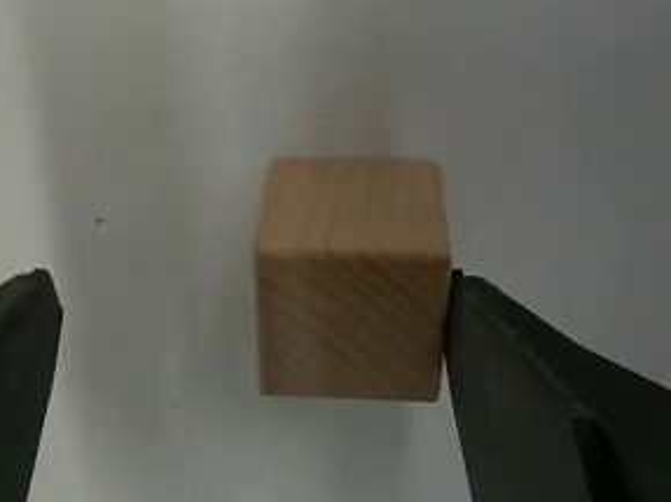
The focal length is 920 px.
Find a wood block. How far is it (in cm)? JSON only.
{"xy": [354, 232], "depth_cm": 14.0}
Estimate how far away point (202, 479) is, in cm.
20.2
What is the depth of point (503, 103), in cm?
15.1
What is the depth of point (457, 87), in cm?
15.0
